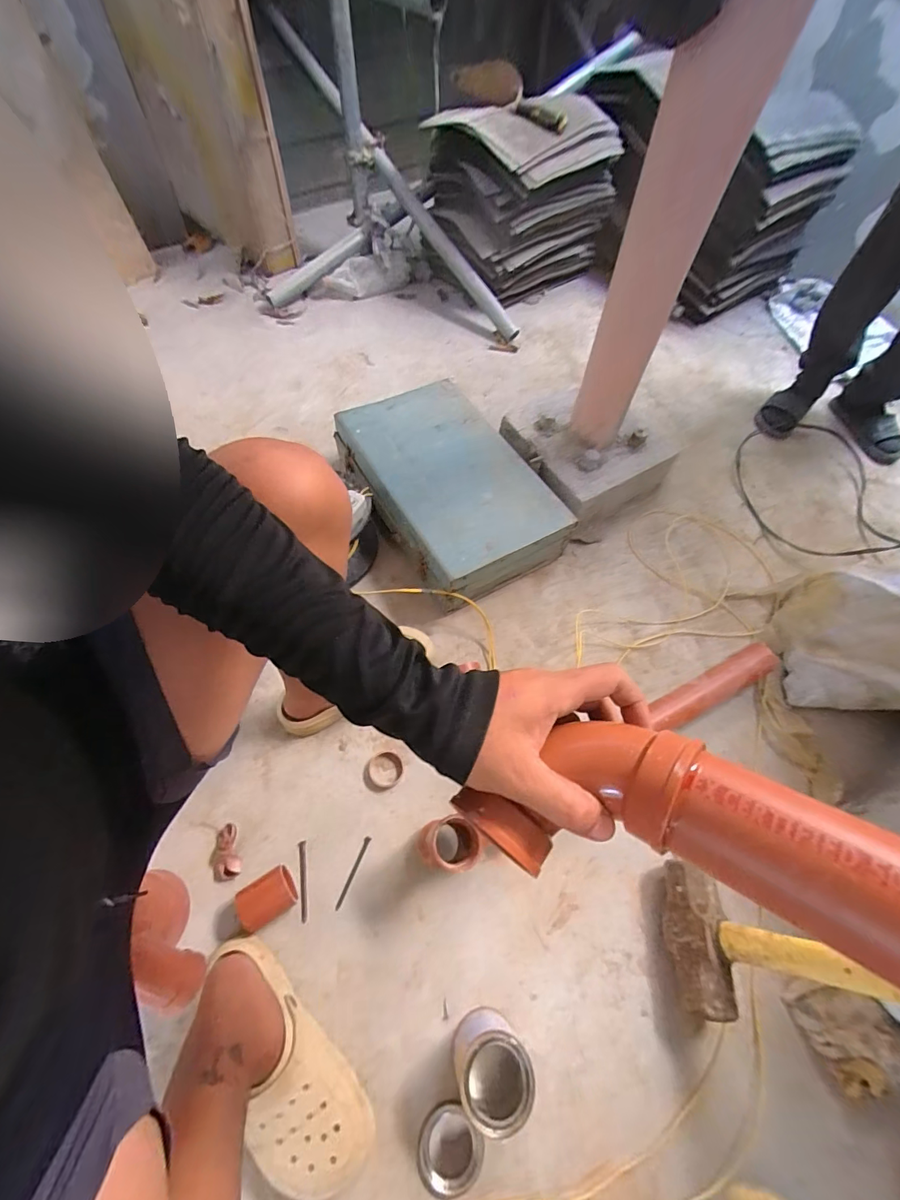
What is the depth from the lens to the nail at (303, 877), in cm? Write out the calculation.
Edge pixels: (302, 840), (304, 924)
True span parallel to the image plane ≈ 12.3 cm
Span in pixels = sqrt((304 - 302)^2 + (924 - 840)^2) = 84 px
Focal length ≈ 440 px
Depth = focal length * true span / span in pixels = 440 * 12.3 / 84 = 64.4 cm
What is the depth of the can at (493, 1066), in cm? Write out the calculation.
Edge pixels: (480, 1007), (506, 1139)
True span parallel to the image plane ≈ 16.3 cm
Span in pixels = sqrt((506 - 480)^2 + (1139 - 1007)^2) = 135 px
Depth = focal length * true span / span in pixels = 440 * 16.3 / 135 = 53.1 cm
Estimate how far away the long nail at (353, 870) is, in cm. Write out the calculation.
Edge pixels: (369, 836), (336, 911)
True span parallel to the image plane ≈ 12.4 cm
Span in pixels = sqrt((369 - 336)^2 + (911 - 836)^2) = 82 px
Depth = focal length * true span / span in pixels = 440 * 12.4 / 82 = 66.5 cm
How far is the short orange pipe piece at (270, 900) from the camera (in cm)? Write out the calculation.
Edge pixels: (236, 918), (294, 881)
True span parallel to the image plane ≈ 9.7 cm
Span in pixels = sqrt((294 - 236)^2 + (918 - 881)^2) = 69 px
Depth = focal length * true span / span in pixels = 440 * 9.7 / 69 = 61.9 cm
